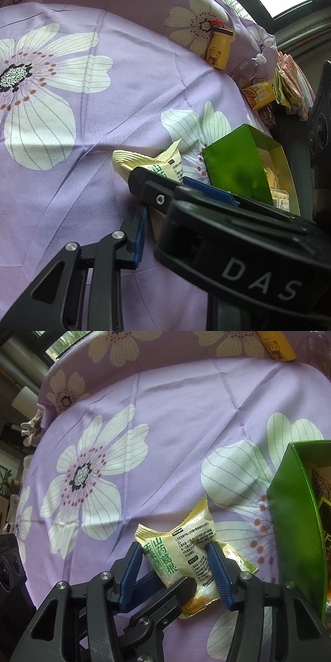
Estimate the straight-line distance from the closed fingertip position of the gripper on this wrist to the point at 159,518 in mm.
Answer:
36

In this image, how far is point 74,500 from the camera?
0.216 meters

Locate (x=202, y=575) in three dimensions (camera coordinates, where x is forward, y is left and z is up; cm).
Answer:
(10.2, -2.7, -5.7)

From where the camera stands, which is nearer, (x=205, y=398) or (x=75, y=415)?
(x=205, y=398)

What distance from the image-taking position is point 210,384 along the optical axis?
199 mm

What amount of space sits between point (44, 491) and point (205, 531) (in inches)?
13.06

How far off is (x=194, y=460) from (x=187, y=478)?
0.023m

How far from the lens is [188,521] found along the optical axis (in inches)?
4.64

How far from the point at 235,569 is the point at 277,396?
0.232 metres

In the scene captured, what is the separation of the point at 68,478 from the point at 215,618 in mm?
292

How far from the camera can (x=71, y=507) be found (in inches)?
8.43

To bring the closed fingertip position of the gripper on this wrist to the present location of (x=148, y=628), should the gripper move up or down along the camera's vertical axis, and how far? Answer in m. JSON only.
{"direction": "down", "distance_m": 0.024}

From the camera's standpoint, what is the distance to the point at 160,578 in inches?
4.34

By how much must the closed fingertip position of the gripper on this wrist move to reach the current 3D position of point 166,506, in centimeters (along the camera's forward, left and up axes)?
(2.6, 0.7, 3.4)

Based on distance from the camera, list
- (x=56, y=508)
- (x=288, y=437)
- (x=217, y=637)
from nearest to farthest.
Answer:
1. (x=217, y=637)
2. (x=288, y=437)
3. (x=56, y=508)

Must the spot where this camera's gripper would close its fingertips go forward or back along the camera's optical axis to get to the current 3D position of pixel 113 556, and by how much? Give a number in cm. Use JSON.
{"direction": "forward", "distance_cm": 3.2}

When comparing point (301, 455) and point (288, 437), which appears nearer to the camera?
point (301, 455)

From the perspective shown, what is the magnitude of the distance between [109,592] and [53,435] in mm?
471

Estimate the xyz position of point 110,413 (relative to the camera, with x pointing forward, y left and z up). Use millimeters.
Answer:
(261, 108, 161)

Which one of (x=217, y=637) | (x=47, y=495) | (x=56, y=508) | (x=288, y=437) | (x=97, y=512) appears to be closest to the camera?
(x=217, y=637)

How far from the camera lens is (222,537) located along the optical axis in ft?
0.410

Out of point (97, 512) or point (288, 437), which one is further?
point (97, 512)

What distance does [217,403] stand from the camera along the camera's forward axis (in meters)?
0.179

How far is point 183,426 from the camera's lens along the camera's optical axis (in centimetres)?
18.6

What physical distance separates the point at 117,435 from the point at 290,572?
0.269 m

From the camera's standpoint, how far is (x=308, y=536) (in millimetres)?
57

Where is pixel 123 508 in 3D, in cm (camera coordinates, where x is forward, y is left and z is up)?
(17.5, 4.8, -1.3)
